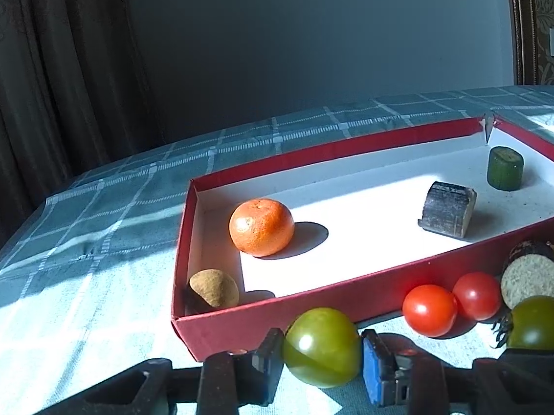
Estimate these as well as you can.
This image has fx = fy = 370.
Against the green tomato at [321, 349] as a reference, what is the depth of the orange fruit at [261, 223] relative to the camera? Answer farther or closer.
farther

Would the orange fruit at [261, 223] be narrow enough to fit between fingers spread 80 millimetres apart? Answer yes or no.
yes

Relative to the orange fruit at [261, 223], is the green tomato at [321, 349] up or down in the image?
down

